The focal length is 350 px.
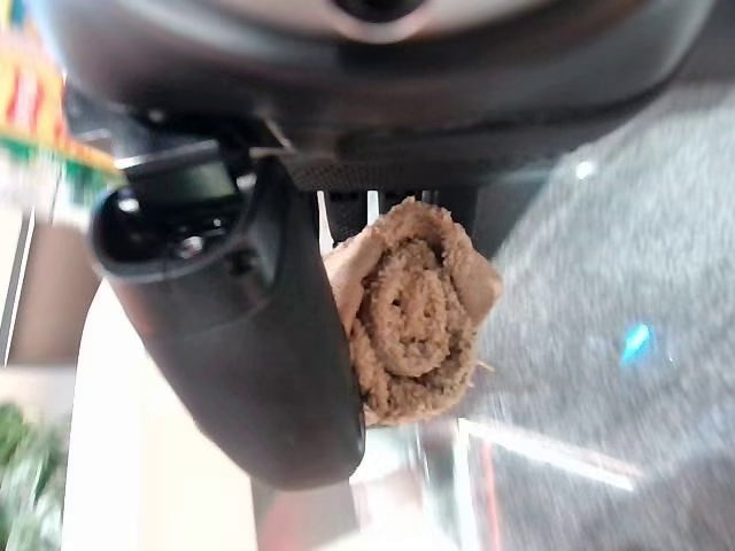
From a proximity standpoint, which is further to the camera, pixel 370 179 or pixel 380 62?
pixel 370 179

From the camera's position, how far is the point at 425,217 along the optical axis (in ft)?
0.281

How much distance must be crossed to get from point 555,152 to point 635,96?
0.51 inches

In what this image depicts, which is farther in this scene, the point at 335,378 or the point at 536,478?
the point at 536,478

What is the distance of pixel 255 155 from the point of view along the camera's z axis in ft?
0.202

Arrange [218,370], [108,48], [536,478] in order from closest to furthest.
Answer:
[108,48] → [218,370] → [536,478]

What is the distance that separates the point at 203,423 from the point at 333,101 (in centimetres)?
7.0

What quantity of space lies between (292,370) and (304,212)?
0.033 m

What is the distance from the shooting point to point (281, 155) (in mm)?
63

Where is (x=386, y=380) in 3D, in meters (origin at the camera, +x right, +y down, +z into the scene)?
(0.005, 0.025, 0.088)

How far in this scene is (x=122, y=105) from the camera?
0.052 m

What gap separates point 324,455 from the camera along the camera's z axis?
8.6cm

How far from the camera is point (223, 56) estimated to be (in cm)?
4.7

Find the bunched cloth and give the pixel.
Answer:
[416, 310]

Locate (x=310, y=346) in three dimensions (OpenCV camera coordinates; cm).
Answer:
(-1.2, 1.3, 7.4)

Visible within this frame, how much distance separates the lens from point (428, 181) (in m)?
0.074

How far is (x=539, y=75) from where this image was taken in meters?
0.050

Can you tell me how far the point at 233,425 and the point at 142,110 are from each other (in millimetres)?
62
